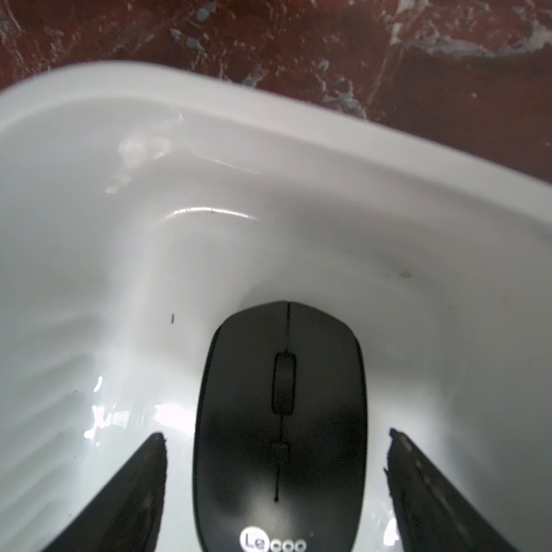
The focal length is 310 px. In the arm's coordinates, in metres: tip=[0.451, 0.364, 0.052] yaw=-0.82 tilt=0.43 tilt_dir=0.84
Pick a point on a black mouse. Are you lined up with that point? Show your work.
Black mouse: pixel (281, 409)
Going straight down, the gripper lands at: (278, 447)
Gap right in the image ≈ 0.001 m
Gap up in the image ≈ 0.010 m
Image right, in the arm's axes = (cos(yaw), sin(yaw)) = (cos(-0.82), sin(-0.82)) = (0.682, -0.731)
Image up, in the arm's axes = (-sin(yaw), cos(yaw)) = (0.731, 0.682)
Move = gap right × image right + gap up × image up = 0.001 × (0.682, -0.731) + 0.010 × (0.731, 0.682) = (0.008, 0.006) m
Goal = tip + move = (0.451, 0.364) + (0.008, 0.006) = (0.459, 0.370) m
Length of the move = √(0.008² + 0.006²) = 0.010 m
Lined up (within 0.02 m)? 0.010 < 0.02, so yes
